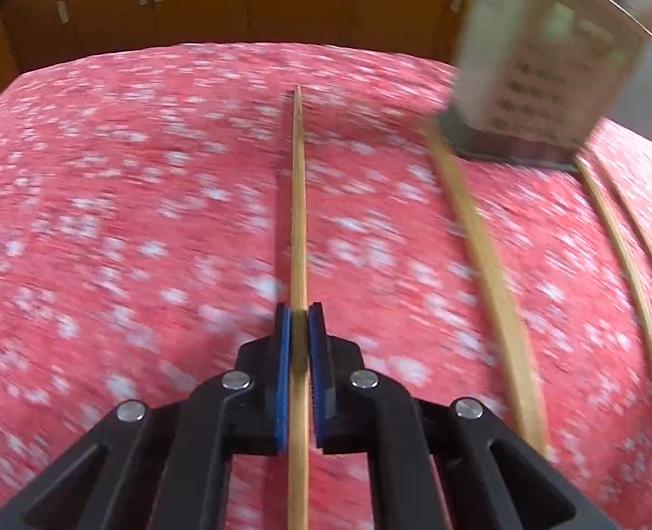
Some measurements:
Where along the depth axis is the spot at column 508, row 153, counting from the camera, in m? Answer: 0.208 metres.
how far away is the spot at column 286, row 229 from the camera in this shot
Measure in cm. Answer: 15.9 centimetres.
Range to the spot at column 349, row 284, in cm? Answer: 14.7 centimetres.
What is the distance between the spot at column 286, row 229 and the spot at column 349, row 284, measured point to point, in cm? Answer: 4.0 centimetres.
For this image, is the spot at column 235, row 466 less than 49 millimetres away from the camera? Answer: No.
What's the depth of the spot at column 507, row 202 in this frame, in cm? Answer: 19.1 centimetres.
